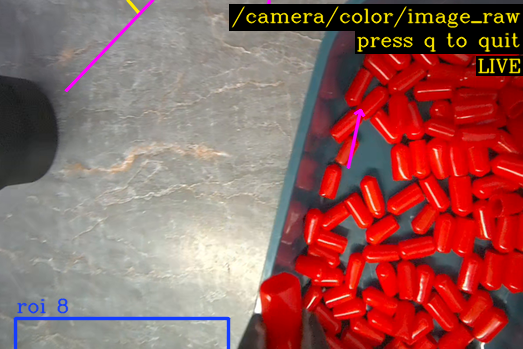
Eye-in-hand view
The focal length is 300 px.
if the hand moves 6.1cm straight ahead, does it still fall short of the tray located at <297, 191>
yes
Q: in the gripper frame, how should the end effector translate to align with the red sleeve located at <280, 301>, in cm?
0.0cm to the left, 1.6cm up
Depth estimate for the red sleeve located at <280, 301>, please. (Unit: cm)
8.6cm
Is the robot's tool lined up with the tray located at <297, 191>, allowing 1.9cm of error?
yes
